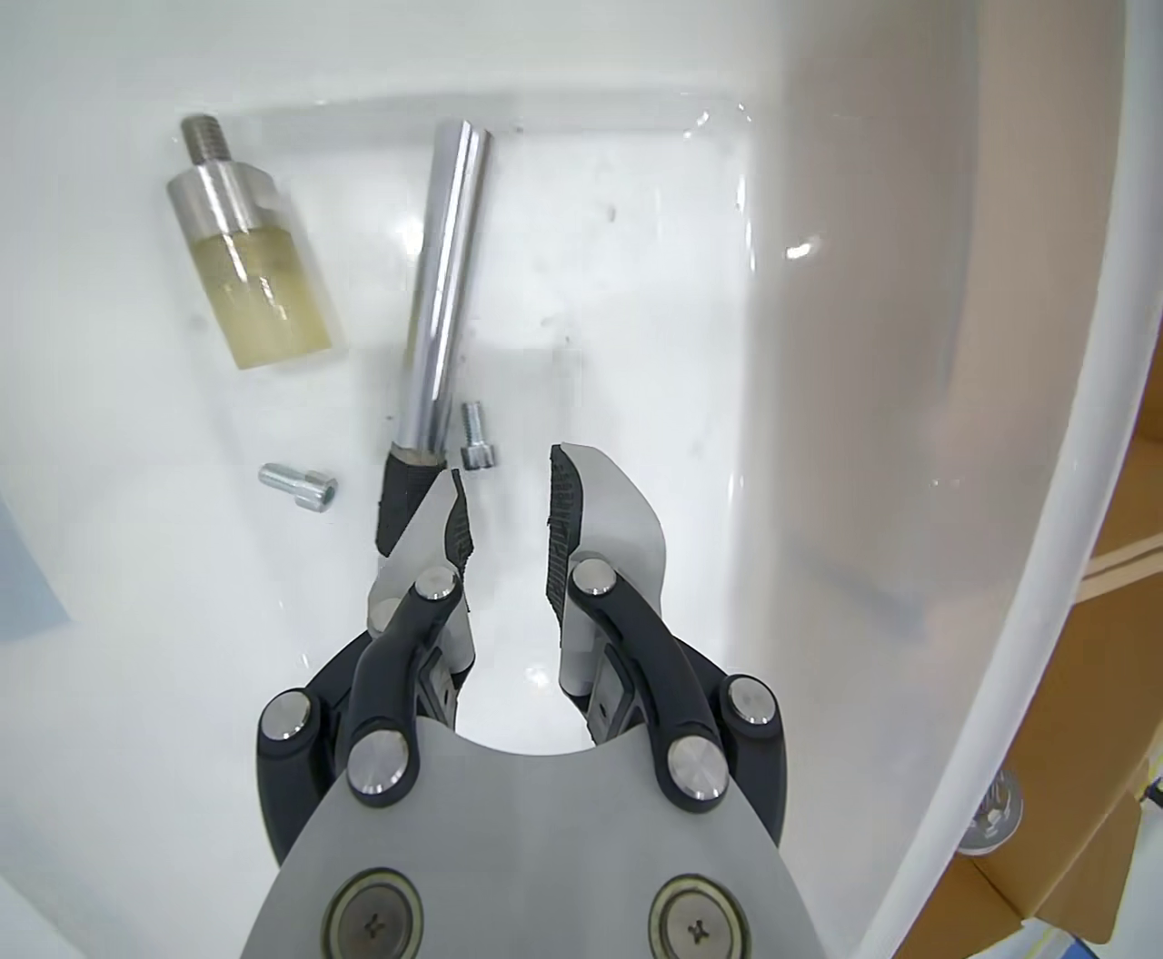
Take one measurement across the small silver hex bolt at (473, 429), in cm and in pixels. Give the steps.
Real size ~ 2.3 cm
Edges: (470, 402), (480, 470)
Size in the image = sqrt((480 - 470)**2 + (470 - 402)**2) = 69 px
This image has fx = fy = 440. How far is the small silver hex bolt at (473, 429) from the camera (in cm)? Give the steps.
Distance from the camera = focal length * real size / size in the image = 440 * 2.3 / 69 = 14.7 cm
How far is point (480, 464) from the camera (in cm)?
15.0
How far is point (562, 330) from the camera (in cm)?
14.0
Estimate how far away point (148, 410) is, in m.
0.127
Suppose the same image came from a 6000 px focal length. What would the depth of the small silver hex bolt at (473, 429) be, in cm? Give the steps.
Distance from the camera = focal length * real size / size in the image = 6000 * 2.3 / 69 = 200.0 cm
